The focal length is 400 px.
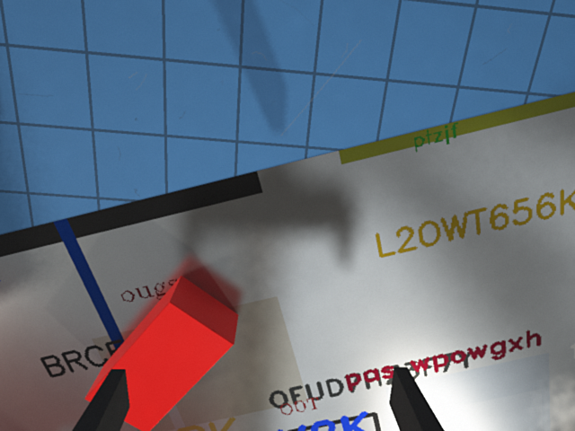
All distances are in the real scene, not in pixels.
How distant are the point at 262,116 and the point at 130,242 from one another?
0.091 meters

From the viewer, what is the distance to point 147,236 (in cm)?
19.8

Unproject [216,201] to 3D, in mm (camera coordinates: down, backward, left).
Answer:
(-7, -193, 34)

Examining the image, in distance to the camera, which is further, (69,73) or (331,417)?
(331,417)

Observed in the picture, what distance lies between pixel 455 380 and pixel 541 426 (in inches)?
2.80

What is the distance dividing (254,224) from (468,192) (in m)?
0.107

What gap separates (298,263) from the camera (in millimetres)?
206

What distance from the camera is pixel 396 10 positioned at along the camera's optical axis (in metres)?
0.167

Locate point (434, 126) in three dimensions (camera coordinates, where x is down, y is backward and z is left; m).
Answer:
(-0.041, -0.184, -0.068)

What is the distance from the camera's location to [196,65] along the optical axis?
0.172 metres

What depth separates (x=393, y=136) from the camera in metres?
0.185

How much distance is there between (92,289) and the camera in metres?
0.207

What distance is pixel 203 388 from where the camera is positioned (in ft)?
0.760

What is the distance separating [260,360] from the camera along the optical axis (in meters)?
0.226

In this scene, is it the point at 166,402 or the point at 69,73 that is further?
the point at 166,402

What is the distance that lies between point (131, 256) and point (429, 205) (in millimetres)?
152

